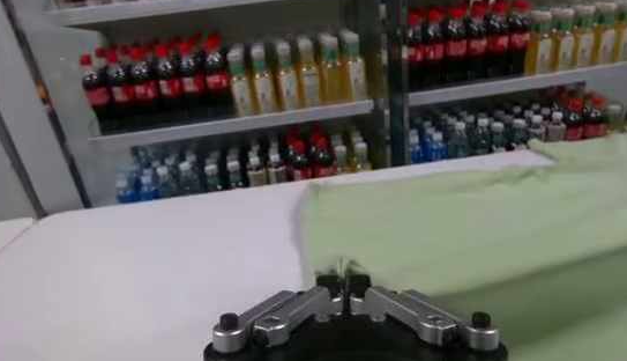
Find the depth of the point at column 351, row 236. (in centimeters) Around 39.5 cm
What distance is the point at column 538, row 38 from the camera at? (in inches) Around 47.7 in
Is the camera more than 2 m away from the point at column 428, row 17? No
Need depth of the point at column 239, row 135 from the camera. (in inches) Around 57.4 in
